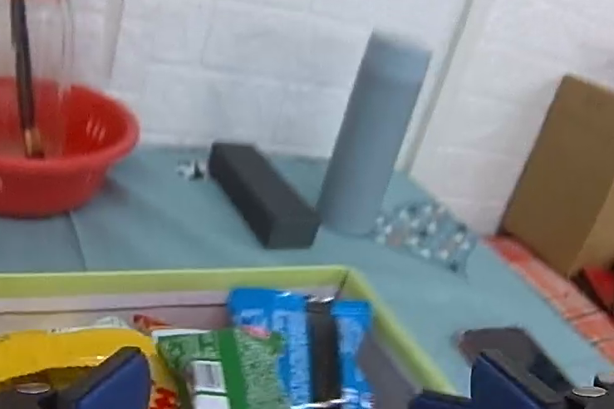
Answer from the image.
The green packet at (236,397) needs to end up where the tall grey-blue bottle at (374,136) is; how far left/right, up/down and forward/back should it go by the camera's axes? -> 8.1 centimeters right; 13.7 centimeters up; 31.6 centimeters forward
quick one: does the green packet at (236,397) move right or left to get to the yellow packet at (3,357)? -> left
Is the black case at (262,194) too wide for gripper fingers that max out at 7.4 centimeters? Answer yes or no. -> no
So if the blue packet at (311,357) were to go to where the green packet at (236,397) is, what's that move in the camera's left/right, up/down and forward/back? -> 2.9 centimeters left; 0.9 centimeters down; 3.1 centimeters back
